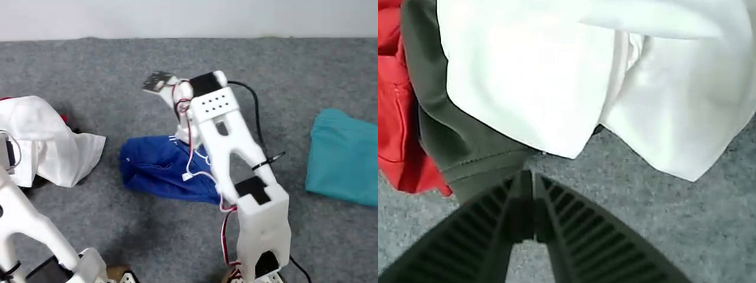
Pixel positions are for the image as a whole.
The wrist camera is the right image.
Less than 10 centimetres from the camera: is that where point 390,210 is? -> No.
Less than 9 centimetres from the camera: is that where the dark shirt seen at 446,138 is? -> No.
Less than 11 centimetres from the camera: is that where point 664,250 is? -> No.
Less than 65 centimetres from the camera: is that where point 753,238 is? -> Yes.
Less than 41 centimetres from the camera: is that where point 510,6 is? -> Yes.
